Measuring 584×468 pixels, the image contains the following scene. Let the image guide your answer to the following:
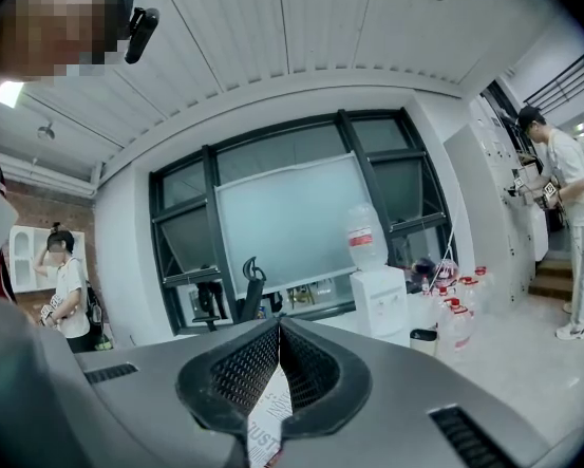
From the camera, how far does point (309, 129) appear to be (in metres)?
1.768

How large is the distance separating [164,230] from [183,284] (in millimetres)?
750

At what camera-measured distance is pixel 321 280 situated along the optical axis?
161.2 centimetres

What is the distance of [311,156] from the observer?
174.7cm

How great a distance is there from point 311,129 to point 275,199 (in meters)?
1.008

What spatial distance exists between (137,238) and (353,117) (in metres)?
2.921

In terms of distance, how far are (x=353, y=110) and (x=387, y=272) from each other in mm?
1881

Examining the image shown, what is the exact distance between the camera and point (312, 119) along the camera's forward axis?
1.671m

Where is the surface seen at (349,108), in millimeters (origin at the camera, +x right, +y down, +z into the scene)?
(692, -1501, 1603)

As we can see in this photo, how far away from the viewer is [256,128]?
1649 mm

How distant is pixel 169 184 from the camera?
180.9 centimetres

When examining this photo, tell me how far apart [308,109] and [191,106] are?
1.293 metres

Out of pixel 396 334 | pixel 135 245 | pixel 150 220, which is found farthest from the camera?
pixel 150 220

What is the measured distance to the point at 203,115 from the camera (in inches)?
52.84

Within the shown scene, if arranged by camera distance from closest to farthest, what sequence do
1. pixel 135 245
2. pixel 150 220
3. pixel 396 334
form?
1. pixel 396 334
2. pixel 135 245
3. pixel 150 220

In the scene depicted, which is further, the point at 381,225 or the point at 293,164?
the point at 293,164

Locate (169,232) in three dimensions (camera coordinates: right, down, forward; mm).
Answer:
(-1538, -23, 1715)

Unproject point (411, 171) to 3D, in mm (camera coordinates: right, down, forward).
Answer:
(1428, -749, 1626)

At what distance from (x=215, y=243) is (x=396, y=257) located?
6.806 feet

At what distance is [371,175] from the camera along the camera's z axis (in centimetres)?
151.9

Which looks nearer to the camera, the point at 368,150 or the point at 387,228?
the point at 387,228

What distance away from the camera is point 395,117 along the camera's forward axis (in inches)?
67.59
